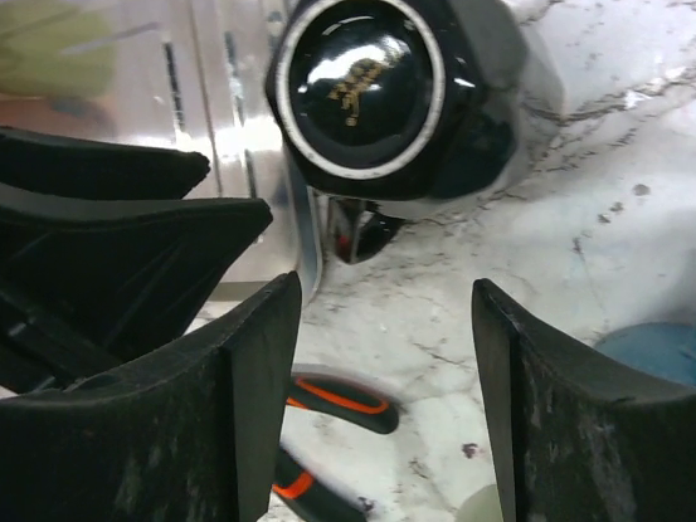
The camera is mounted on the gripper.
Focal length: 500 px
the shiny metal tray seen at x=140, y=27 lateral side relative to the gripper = left
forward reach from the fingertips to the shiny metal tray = 19 cm
